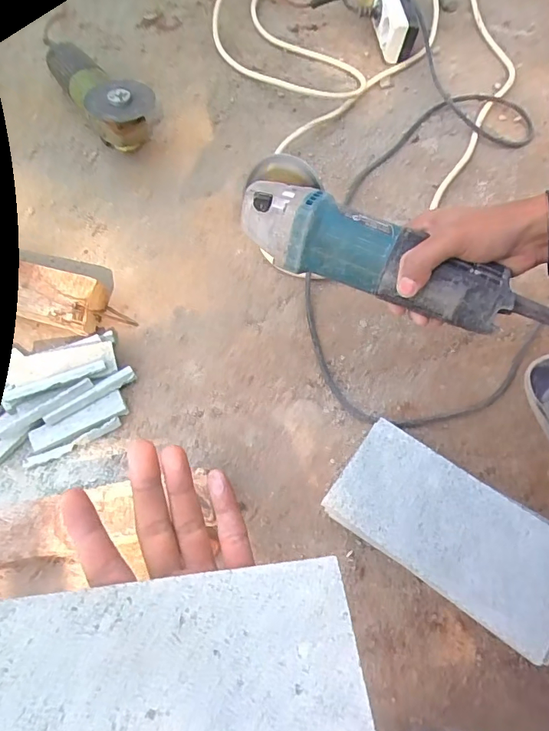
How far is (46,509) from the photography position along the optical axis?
16.60 inches

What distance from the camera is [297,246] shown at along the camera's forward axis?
400 mm

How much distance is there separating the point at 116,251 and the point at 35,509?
1.086ft

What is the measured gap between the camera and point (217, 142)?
68.2cm

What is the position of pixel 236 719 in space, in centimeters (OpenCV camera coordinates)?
(-1.7, 15.4, 20.3)

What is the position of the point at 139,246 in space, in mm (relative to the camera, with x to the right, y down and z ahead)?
(-176, -155, 607)

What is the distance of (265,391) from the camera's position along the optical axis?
517 mm

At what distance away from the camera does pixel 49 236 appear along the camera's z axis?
617 mm

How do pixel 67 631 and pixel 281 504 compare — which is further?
pixel 281 504

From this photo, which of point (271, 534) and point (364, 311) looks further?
point (364, 311)

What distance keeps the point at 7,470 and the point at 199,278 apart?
0.299 m

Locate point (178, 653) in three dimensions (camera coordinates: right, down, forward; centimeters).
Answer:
(-4.5, 13.4, 21.7)

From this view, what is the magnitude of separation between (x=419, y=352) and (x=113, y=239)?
41.4cm

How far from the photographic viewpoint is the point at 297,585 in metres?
0.239

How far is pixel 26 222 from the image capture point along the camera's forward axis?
62.5 centimetres

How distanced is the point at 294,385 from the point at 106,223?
0.339 m

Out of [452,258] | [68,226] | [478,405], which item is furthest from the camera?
[68,226]

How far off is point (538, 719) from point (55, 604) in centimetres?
40.5

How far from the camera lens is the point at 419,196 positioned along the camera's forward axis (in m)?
0.630

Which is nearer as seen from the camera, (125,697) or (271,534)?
(125,697)

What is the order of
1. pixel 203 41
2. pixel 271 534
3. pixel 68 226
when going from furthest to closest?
pixel 203 41
pixel 68 226
pixel 271 534

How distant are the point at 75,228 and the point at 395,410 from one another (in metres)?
0.472

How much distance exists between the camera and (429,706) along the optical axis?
1.285 feet
